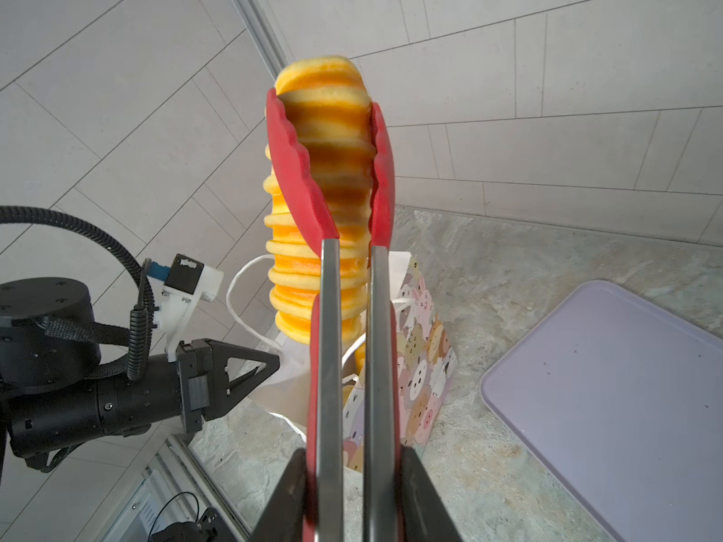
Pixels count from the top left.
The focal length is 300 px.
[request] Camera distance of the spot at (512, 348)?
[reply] 48.4 centimeters.
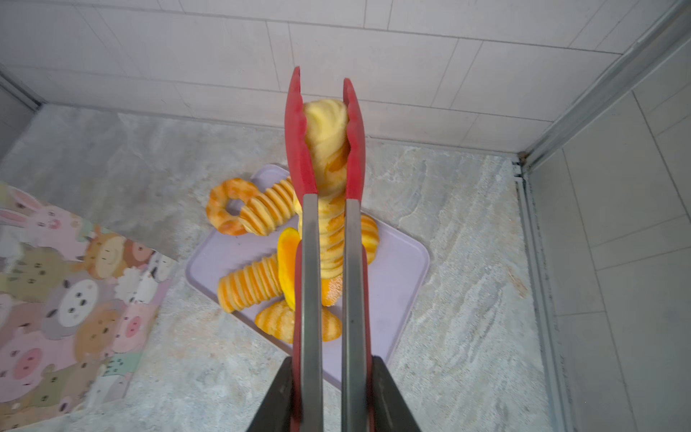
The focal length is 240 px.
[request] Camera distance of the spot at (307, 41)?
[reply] 41.1 centimeters.
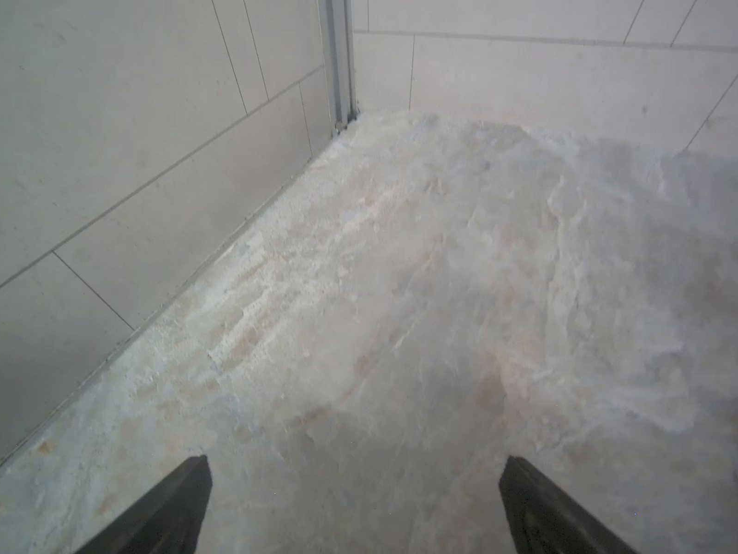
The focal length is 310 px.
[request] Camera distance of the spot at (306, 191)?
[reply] 31.8 centimeters.
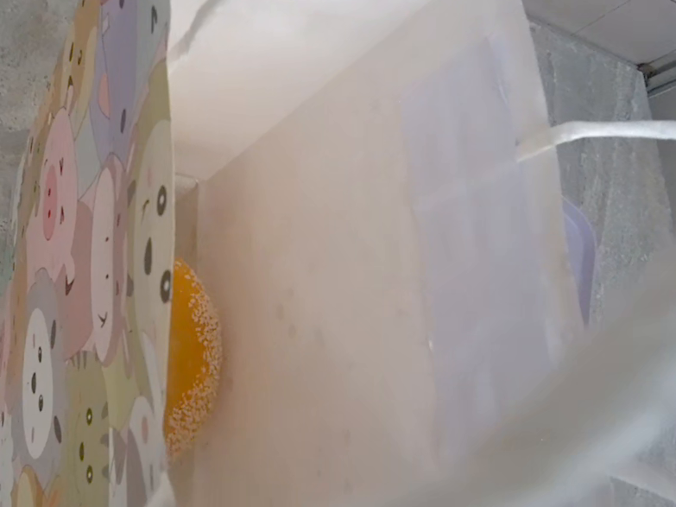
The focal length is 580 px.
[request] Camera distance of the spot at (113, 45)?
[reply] 13.9 centimeters.
